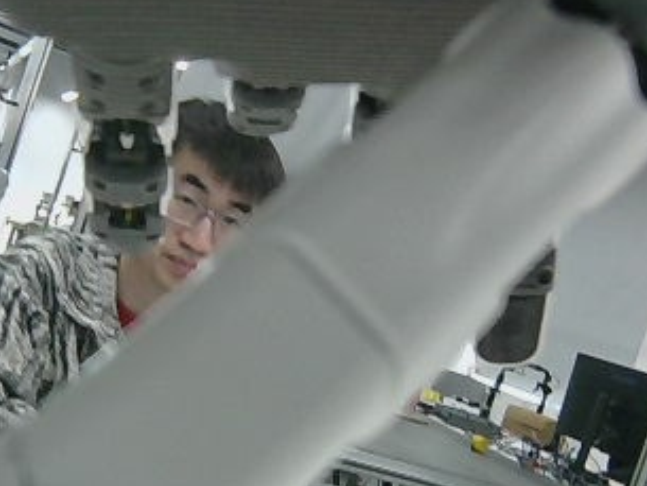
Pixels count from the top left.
what is distance of point (x=272, y=215) to the camera
Round it. -> That's 0.07 m.
Which is farther out, point (x=416, y=202) or point (x=132, y=139)? -> The more distant is point (x=132, y=139).
Say whether point (x=406, y=257) is located less than 0.045 m from the camera that shot this. -> Nope
